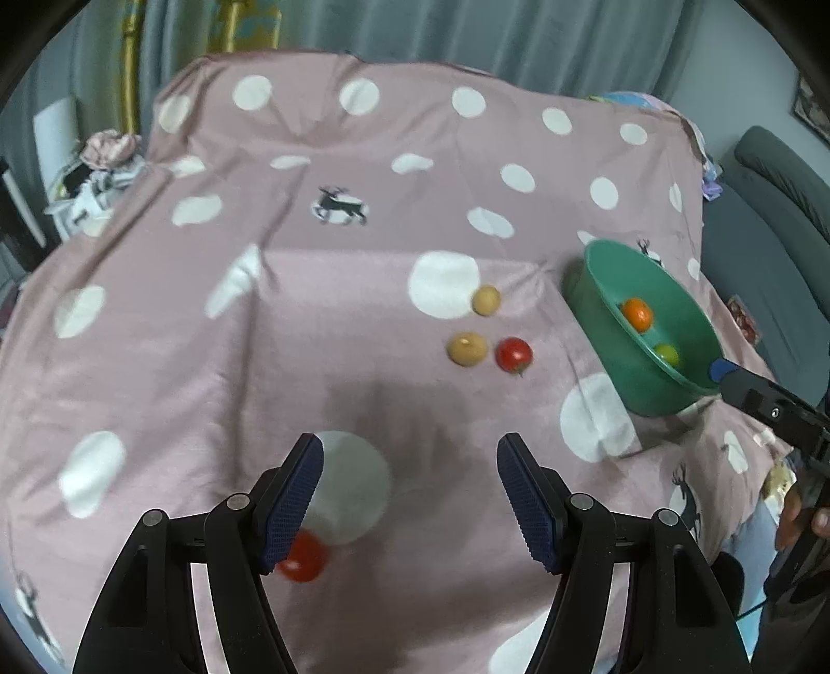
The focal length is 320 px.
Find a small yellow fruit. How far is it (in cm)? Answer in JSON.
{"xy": [468, 347], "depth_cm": 23.2}
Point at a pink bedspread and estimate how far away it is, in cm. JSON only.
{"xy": [304, 242], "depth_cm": 27.3}
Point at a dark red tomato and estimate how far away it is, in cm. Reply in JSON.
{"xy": [306, 558], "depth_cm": 12.6}
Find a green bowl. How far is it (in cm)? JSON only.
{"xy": [615, 272], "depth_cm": 32.1}
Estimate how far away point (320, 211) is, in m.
0.337
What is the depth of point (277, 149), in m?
0.428
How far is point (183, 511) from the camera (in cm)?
11.4
